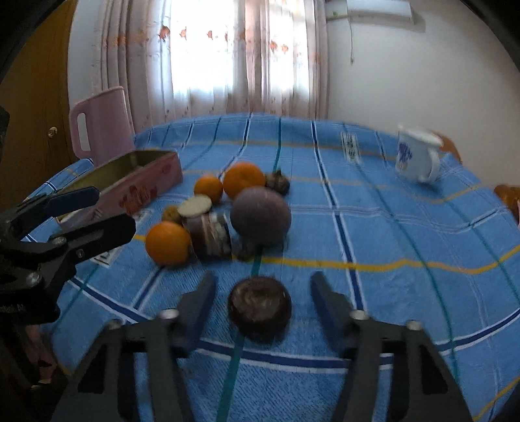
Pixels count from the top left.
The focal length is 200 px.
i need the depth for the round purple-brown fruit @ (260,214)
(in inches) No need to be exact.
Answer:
Somewhere near 6 in.
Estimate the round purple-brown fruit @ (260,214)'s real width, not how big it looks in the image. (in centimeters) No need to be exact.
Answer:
I'd estimate 5 cm.
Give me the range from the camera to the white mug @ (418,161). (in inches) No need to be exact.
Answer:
The white mug @ (418,161) sits about 11 in away.
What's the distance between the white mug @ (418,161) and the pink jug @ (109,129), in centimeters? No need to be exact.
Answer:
About 71 cm.
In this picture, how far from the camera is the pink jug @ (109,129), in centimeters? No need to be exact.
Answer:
Around 36 cm.
